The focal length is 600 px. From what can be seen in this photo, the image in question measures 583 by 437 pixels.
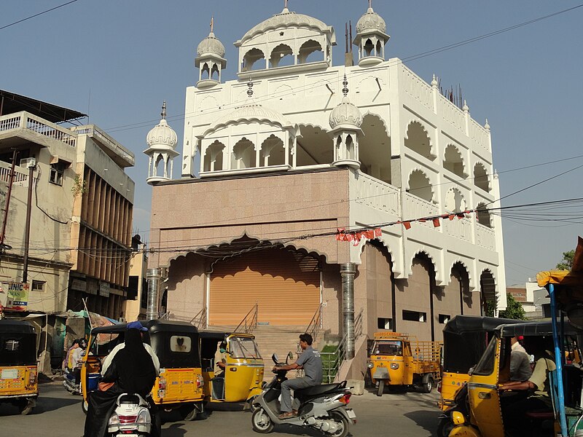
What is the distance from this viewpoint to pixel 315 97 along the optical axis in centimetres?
2434

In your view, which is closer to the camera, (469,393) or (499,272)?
(469,393)

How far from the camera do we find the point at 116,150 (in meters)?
37.4

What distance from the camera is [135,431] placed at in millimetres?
6758

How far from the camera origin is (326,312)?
21438mm

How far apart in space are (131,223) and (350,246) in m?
22.8

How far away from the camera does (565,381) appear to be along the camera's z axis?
6.81 m

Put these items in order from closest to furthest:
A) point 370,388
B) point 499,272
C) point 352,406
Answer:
1. point 352,406
2. point 370,388
3. point 499,272

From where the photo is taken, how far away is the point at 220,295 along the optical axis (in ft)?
76.2

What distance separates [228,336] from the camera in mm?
13672

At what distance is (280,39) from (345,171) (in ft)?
26.7

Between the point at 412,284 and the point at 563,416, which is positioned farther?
the point at 412,284

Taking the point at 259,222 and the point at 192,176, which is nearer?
the point at 259,222

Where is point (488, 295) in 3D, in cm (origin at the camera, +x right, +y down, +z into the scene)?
(1007, 393, 3059)

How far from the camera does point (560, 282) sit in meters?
5.99

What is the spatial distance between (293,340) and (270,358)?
108 centimetres

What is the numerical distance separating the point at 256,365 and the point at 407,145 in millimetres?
16027

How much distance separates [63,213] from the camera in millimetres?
29875

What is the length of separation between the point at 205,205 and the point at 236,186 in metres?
1.39

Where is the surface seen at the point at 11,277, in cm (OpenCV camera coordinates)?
(-1254, 263, 2681)

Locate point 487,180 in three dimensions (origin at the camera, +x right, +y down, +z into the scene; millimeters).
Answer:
(10048, -1957, 30656)

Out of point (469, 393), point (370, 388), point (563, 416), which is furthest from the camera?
point (370, 388)

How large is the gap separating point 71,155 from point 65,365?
14844mm
